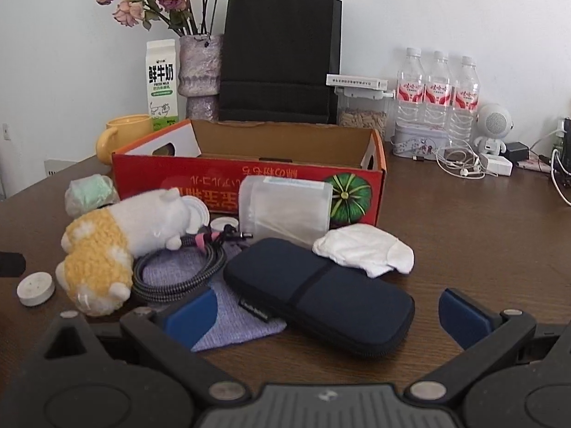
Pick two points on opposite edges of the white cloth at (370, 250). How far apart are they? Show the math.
Physical size ≈ 8.0 cm
Opposite edges: (327, 233), (412, 268)
Size in the image = √((412 - 327)² + (268 - 233)²) = 92 px
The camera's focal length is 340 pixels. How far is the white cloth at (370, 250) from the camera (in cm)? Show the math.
Distance from the camera = focal length · physical size / size in the image = 340 · 8.0 / 92 = 29.6 cm
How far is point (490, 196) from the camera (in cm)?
50.5
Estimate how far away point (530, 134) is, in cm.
72.1
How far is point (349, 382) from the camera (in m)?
0.195
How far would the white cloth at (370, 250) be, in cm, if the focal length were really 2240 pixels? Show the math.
Distance from the camera = focal length · physical size / size in the image = 2240 · 8.0 / 92 = 194.8 cm
